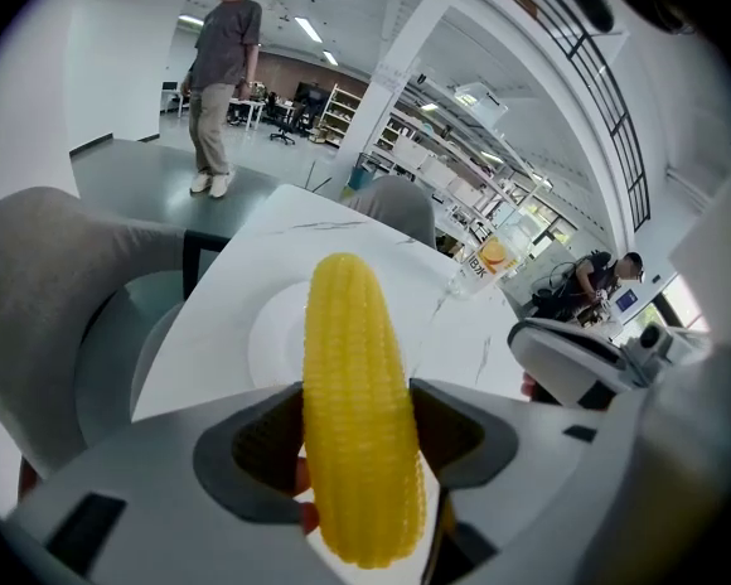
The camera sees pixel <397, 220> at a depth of 70.4 centimetres.
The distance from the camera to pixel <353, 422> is 8.6 centimetres.
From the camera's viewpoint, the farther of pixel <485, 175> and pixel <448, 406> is pixel <485, 175>.
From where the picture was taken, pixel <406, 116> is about 140.0 centimetres away.
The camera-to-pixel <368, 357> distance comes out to 9.9 centimetres.
